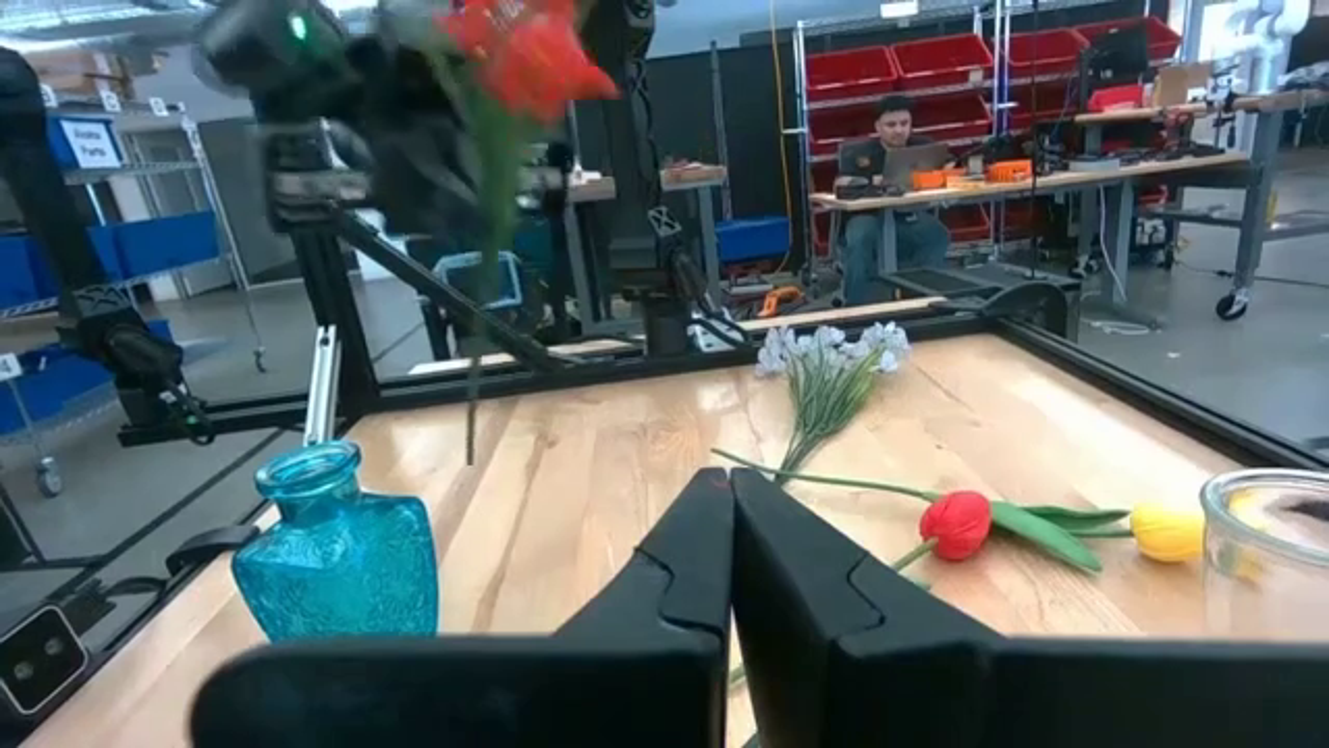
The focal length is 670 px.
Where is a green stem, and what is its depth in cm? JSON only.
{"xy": [893, 489], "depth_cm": 46.2}
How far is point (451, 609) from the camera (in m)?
0.398
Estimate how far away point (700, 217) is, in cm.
282.5
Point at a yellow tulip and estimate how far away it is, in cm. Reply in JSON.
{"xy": [1165, 528], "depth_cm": 34.9}
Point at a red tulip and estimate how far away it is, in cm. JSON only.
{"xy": [958, 518], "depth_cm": 37.6}
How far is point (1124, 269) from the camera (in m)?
3.461
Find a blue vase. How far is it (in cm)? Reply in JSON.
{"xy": [335, 572], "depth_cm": 28.7}
